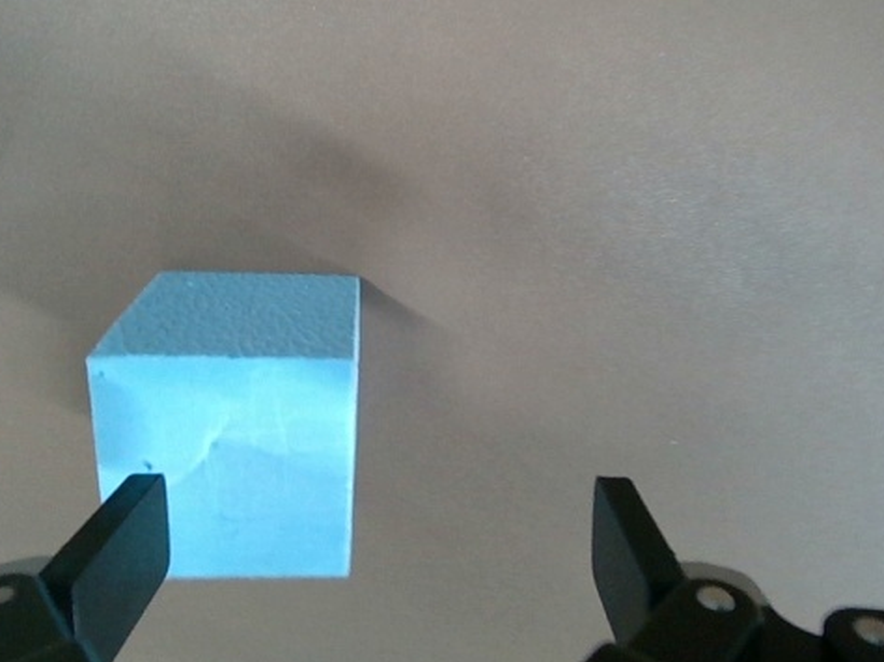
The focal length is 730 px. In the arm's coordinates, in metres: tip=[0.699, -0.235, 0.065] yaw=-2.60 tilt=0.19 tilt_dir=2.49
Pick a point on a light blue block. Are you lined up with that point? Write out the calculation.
Light blue block: pixel (222, 381)
Going straight down, the gripper lands at: (377, 385)
Gap right in the image: about -0.033 m
Gap up in the image: about 0.032 m
Image right, in the arm's axes = (cos(yaw), sin(yaw)) = (cos(-2.60), sin(-2.60)) = (-0.857, -0.516)
Image up, in the arm's axes = (-sin(yaw), cos(yaw)) = (0.516, -0.857)
Move = gap right * image right + gap up * image up = -0.033 * (-0.857, -0.516) + 0.032 * (0.516, -0.857) = (0.045, -0.010) m
Goal = tip + move = (0.699, -0.235) + (0.045, -0.010) = (0.744, -0.245) m
Length of the move = sqrt(0.045^2 + (-0.010)^2) = 0.046 m
Lined up (within 0.02 m)? 0.046 >= 0.02, so no
